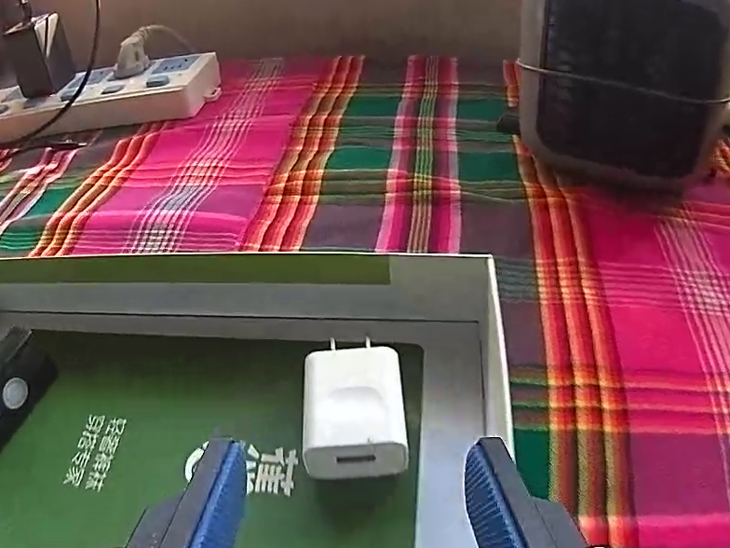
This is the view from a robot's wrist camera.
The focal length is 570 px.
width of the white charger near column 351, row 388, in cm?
Around 3.2 cm

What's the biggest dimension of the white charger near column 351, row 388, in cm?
Around 4.4 cm

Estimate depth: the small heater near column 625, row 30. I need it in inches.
Around 9.3 in

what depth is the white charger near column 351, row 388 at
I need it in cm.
Around 18.6 cm

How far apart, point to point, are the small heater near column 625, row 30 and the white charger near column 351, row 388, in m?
Around 0.218 m

